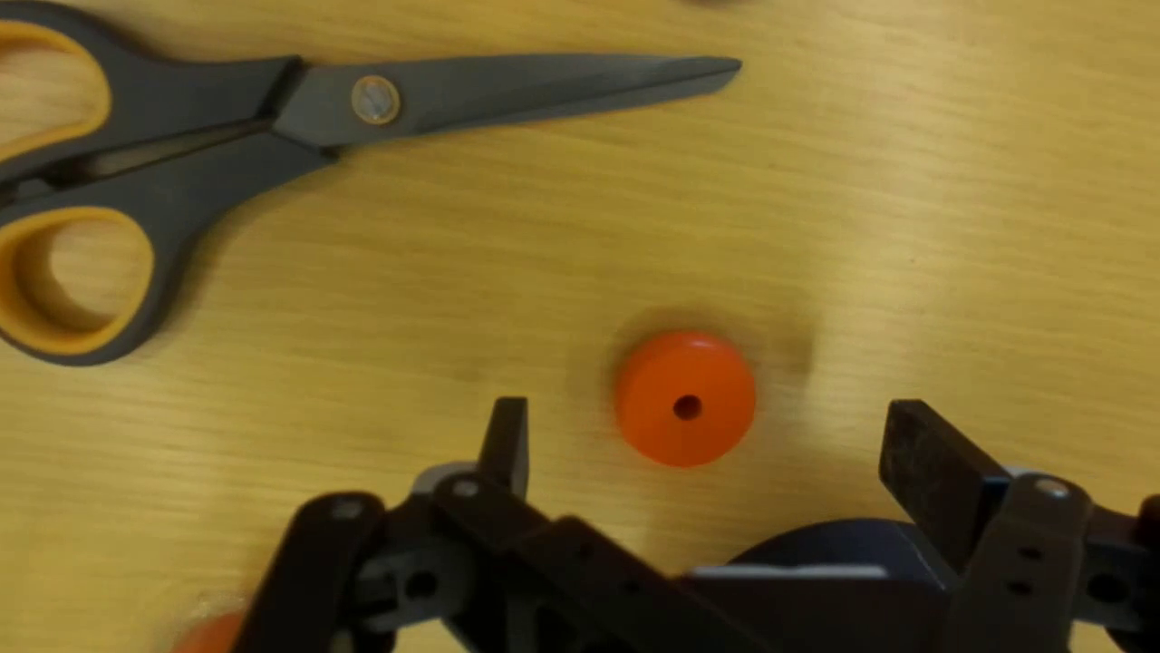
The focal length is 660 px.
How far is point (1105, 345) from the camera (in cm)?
18.5
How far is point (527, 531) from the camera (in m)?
0.098
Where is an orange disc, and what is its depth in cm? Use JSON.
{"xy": [686, 393], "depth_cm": 17.2}
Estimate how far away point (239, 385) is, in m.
0.173
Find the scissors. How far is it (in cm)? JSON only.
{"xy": [308, 110], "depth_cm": 14.4}
